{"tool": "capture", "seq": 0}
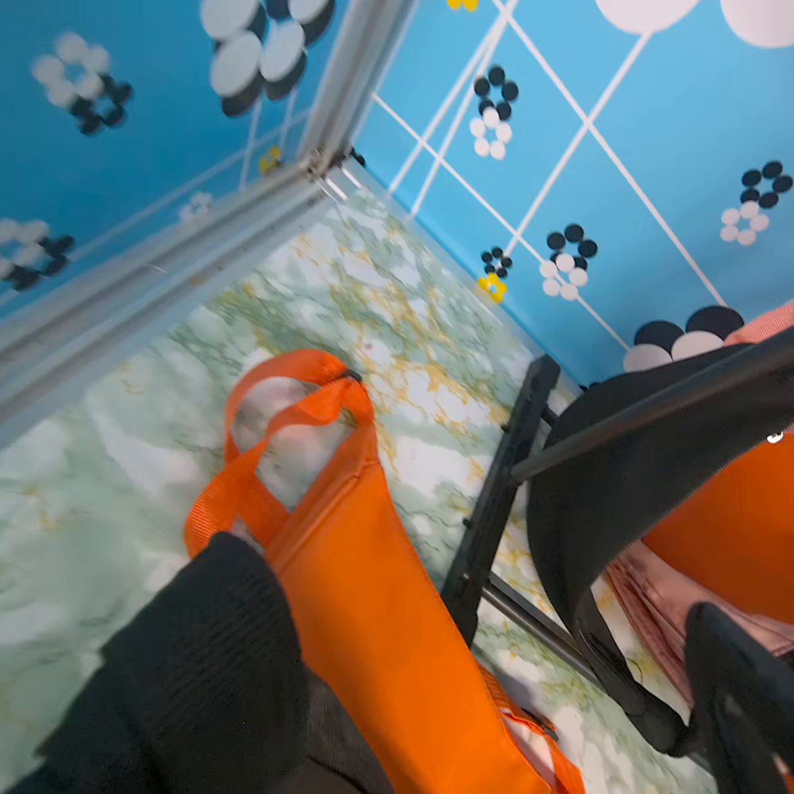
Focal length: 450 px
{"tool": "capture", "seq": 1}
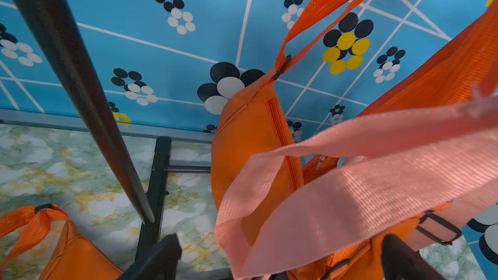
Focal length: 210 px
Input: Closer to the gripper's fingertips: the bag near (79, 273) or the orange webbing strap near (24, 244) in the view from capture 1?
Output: The bag.
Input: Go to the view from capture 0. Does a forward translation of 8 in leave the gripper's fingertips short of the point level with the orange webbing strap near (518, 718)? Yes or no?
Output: No.
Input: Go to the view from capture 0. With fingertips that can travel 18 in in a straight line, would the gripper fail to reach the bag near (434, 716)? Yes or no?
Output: No.
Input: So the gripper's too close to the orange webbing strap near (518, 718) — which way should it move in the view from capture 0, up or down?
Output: Up.
